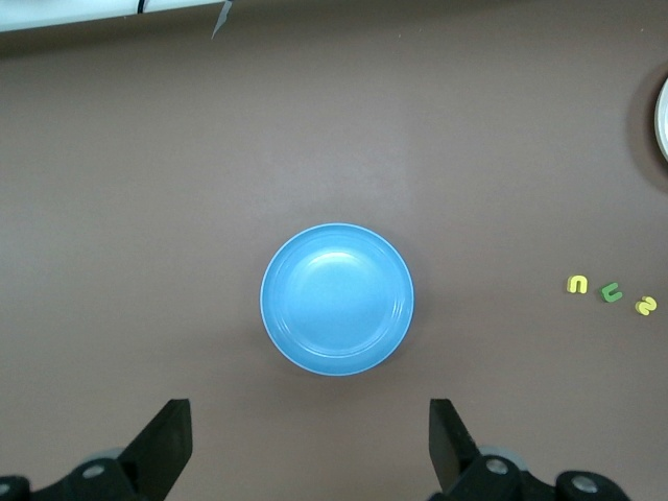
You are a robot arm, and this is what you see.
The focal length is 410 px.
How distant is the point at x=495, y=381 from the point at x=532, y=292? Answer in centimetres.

Straight-line distance, the point at x=532, y=292 to the point at x=495, y=381: 13.2 centimetres.

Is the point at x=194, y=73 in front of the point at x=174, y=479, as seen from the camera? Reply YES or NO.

NO.

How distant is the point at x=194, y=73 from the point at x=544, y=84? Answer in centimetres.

The point at x=544, y=84 and the point at x=194, y=73 sit about 46.9 centimetres from each other.

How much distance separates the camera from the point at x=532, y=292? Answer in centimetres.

The range from the camera to the point at x=532, y=292 is 55.1 centimetres.

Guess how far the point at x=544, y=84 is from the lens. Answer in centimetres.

The camera sees the point at x=544, y=84 at a depth of 54.2 centimetres.

